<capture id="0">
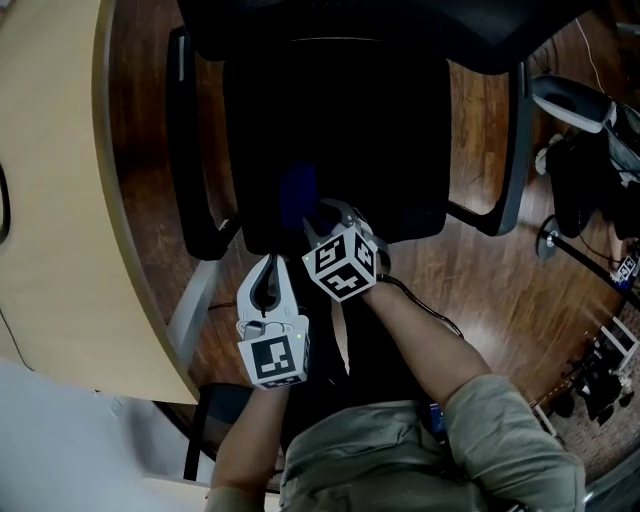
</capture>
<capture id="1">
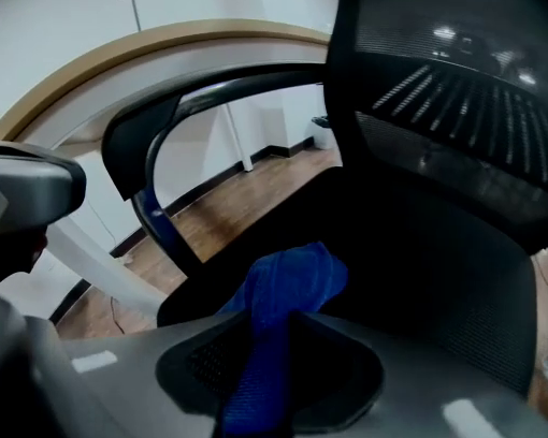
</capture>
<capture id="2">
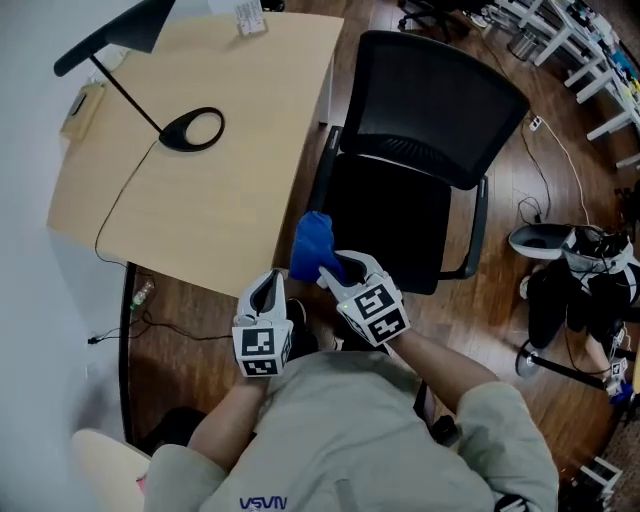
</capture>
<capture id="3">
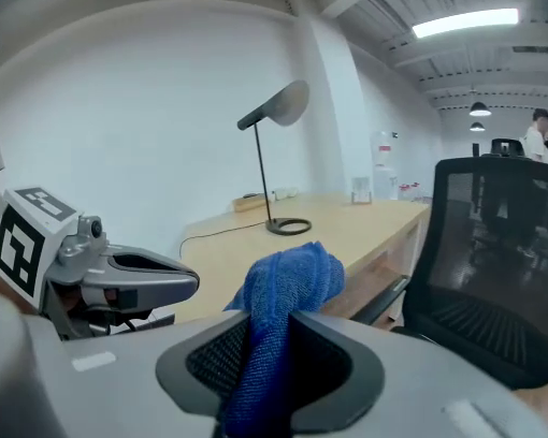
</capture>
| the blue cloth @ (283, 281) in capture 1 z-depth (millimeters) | 106 |
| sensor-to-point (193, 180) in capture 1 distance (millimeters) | 1187 |
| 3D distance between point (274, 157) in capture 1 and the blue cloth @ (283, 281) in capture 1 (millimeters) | 1585 |
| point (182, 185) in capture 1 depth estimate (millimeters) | 1133 |
